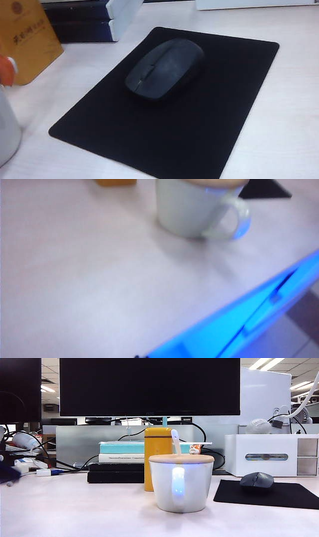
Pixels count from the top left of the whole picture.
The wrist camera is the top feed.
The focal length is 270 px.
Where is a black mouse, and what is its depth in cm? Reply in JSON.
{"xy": [164, 68], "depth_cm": 28.3}
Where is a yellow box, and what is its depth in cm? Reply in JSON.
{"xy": [20, 22], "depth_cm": 32.0}
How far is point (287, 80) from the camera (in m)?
0.291
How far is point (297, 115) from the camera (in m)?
0.254
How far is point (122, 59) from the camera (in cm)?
35.7
